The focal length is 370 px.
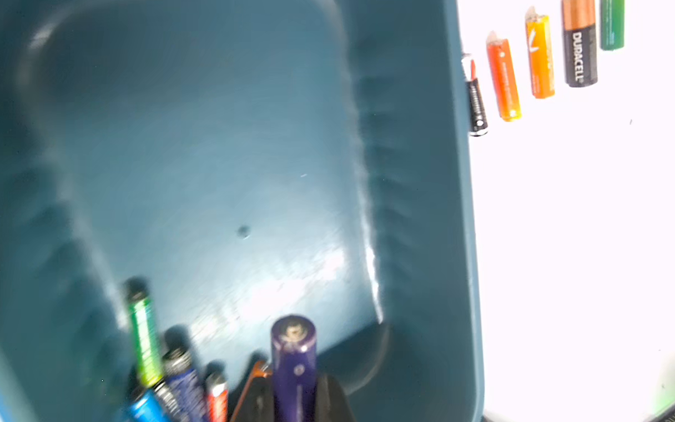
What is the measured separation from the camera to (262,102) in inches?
6.58

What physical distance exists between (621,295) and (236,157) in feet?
1.031

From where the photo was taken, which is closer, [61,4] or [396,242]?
[61,4]

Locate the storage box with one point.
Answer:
[204, 130]

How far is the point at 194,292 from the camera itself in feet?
0.594

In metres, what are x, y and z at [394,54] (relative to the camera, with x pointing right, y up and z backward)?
(0.023, 0.061, -0.153)

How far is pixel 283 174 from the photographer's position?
0.594 ft

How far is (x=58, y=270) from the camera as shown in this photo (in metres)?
0.136

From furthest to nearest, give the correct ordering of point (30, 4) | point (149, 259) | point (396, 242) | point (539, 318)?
1. point (539, 318)
2. point (396, 242)
3. point (149, 259)
4. point (30, 4)

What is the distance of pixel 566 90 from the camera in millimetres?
236

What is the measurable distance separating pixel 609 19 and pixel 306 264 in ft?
0.729

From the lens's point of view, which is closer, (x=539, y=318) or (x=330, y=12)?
(x=330, y=12)

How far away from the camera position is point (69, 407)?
12.7cm

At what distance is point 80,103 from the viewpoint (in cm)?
13.9

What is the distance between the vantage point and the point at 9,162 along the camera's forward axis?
119mm

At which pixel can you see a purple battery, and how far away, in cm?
(295, 402), 8.4 cm

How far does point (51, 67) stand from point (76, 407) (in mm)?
120

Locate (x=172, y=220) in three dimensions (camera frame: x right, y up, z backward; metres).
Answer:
(-0.077, -0.004, -0.167)

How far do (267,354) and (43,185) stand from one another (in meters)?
0.133
